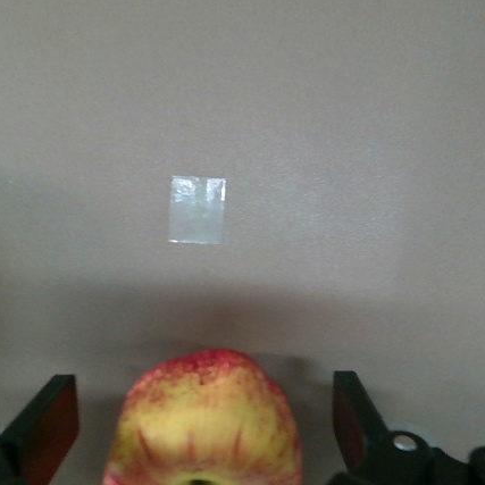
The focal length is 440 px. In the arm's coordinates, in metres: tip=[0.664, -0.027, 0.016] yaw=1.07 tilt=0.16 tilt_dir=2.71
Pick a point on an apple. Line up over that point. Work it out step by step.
Apple: pixel (206, 418)
Going straight down, the gripper lands at: (207, 383)
Gap right in the picture ≈ 0.001 m
Gap up in the picture ≈ -0.004 m
Picture right, in the arm's axes = (cos(yaw), sin(yaw)) = (cos(1.07), sin(1.07)) = (0.480, 0.877)
Picture up, in the arm's axes = (-sin(yaw), cos(yaw)) = (-0.877, 0.480)
Move = gap right × picture right + gap up × picture up = 0.001 × (0.480, 0.877) + (-0.004) × (-0.877, 0.480) = (0.004, -0.001) m
New position = tip + move = (0.664, -0.027) + (0.004, -0.001) = (0.668, -0.028) m
Distance to move = √(0.004² + (-0.001)²) = 0.004 m
Lined up before the move (within 0.02 m)? 0.004 < 0.02, so yes
